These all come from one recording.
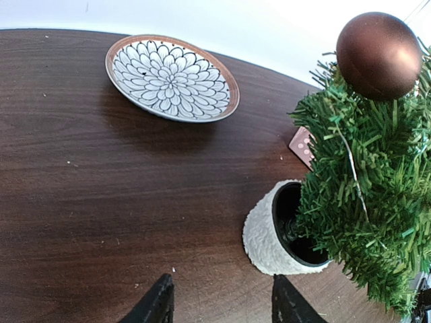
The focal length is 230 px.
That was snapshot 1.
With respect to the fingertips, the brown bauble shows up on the right side of the frame.
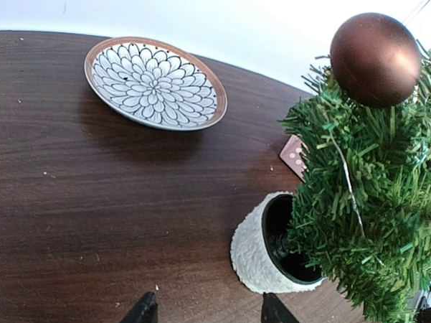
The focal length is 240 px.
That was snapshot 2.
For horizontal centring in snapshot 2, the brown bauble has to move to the left.
